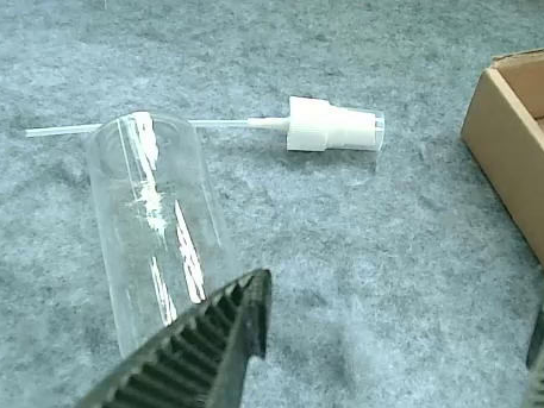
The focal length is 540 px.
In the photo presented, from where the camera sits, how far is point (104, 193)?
0.219 metres

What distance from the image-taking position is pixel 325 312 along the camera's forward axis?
195mm

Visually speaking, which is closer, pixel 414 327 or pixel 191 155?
pixel 414 327

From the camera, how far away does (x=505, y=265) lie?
20.7cm

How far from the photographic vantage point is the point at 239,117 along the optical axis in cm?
24.9

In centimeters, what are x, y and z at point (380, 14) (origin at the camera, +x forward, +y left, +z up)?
(29.4, -6.1, 10.6)

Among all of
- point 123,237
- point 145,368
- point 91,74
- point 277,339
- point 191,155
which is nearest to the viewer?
point 145,368

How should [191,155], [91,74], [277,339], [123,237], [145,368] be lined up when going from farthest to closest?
[91,74] > [191,155] > [123,237] > [277,339] > [145,368]

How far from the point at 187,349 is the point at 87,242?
126 millimetres

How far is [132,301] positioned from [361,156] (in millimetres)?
112

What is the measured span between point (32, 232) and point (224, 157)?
3.12 inches

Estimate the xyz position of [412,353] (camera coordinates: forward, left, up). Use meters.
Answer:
(0.187, -0.049, -0.053)

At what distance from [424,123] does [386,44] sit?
5.8cm

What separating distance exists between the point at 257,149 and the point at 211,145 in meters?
0.020

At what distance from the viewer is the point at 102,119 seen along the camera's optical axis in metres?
0.246

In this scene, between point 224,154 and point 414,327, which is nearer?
point 414,327

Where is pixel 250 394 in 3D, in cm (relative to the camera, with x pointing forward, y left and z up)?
(18.0, 0.7, -6.2)

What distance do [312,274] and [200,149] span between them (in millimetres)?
77

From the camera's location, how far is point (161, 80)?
261 millimetres

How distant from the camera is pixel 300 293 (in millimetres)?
200

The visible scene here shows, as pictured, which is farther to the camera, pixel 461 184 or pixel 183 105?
pixel 183 105

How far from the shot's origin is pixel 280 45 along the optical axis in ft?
0.909

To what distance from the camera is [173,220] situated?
21.6cm
